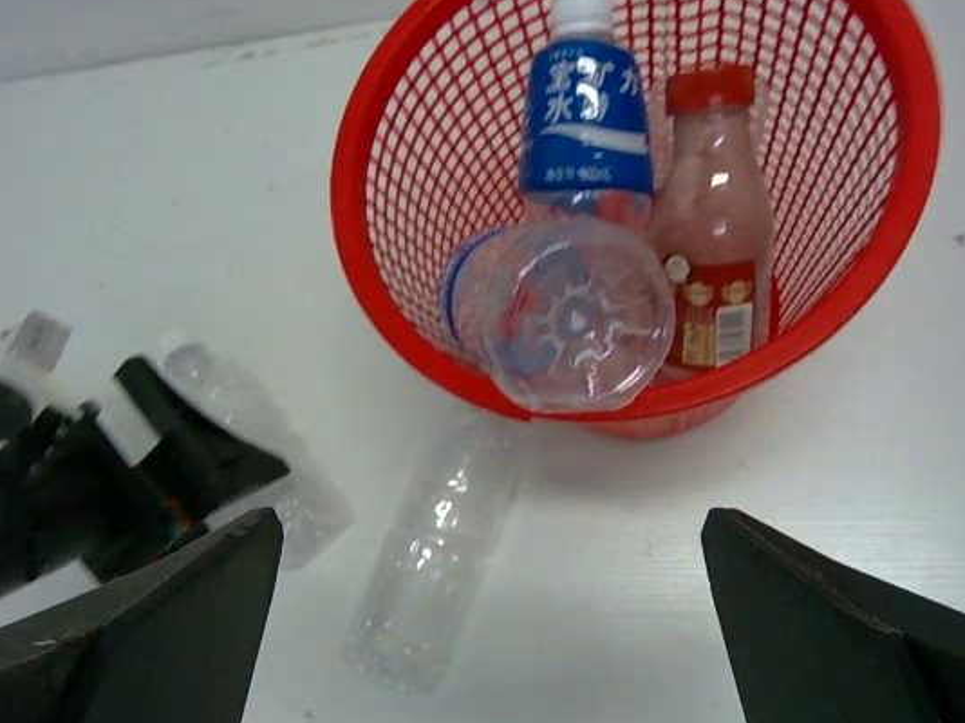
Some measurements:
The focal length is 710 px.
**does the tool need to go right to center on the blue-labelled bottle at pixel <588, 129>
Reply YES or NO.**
YES

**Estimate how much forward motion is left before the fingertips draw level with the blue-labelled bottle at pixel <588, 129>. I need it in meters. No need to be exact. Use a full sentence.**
Only counting the approach direction, the blue-labelled bottle at pixel <588, 129> is forward of the fingertip plane by 0.24 meters.

